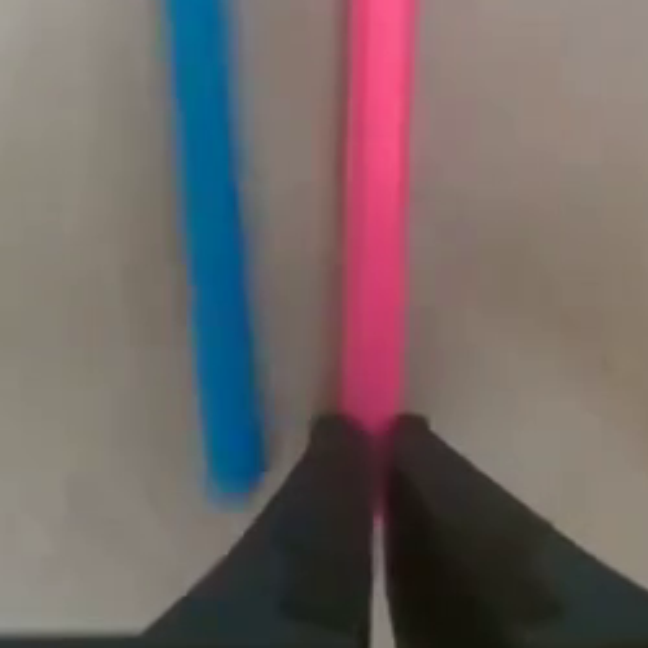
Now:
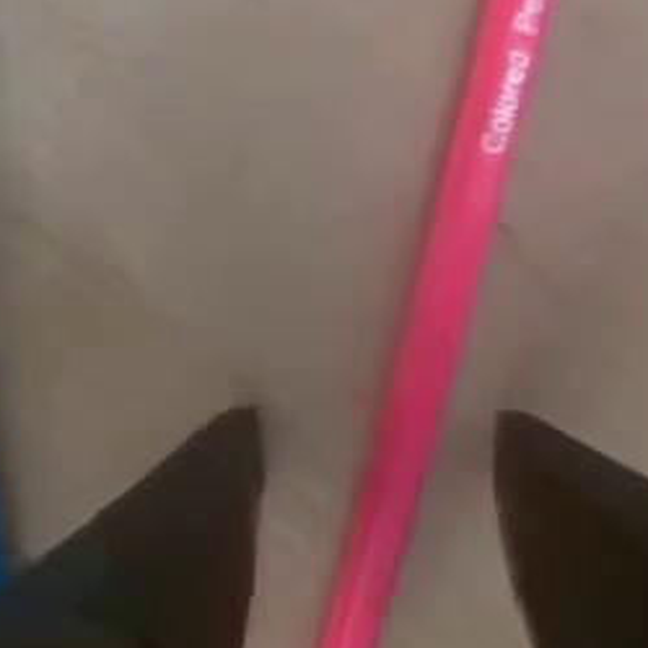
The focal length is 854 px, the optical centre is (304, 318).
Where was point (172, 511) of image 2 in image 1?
on the gripper
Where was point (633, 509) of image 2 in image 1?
on the gripper
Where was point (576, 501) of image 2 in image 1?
on the gripper
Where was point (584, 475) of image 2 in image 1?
on the gripper
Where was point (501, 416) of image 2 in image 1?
on the gripper
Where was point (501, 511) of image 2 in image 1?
on the gripper
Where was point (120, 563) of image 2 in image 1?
on the gripper
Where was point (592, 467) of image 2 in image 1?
on the gripper
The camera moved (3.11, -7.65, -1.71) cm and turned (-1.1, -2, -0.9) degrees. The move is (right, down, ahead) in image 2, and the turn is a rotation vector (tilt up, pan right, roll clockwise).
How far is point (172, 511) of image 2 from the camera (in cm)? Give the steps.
Same point in image 1: it moves with the camera, so can't triangulate
Depth by eye: about 7.5 cm
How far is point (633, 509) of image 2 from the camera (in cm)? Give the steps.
Same point in image 1: it moves with the camera, so can't triangulate
Depth by eye: about 7.7 cm
